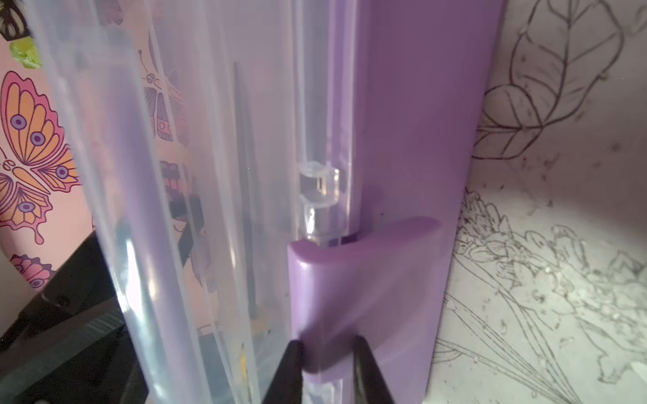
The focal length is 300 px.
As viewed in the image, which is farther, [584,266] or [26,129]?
[26,129]

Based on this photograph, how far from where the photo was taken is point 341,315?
8.8cm

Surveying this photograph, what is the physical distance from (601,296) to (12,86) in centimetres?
75.2

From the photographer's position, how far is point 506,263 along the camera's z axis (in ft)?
0.402

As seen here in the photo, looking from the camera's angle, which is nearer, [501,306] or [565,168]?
[565,168]

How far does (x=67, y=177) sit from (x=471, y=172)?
0.689 meters

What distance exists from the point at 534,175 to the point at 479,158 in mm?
21

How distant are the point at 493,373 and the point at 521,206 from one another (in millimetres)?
78

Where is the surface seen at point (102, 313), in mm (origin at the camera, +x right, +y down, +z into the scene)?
(-90, 43, 125)

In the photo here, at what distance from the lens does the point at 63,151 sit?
54.1 cm

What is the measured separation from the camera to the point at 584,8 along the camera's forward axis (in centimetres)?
8.3

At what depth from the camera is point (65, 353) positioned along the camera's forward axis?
0.122 m

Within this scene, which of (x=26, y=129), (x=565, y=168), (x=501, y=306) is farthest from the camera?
(x=26, y=129)

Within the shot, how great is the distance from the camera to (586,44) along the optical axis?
8.5cm

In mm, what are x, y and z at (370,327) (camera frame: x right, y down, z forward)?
(15, 37, 97)

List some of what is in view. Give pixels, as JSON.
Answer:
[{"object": "lilac latch", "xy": [363, 285]}]

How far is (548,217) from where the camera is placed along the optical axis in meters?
0.105

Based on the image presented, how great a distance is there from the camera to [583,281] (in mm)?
100
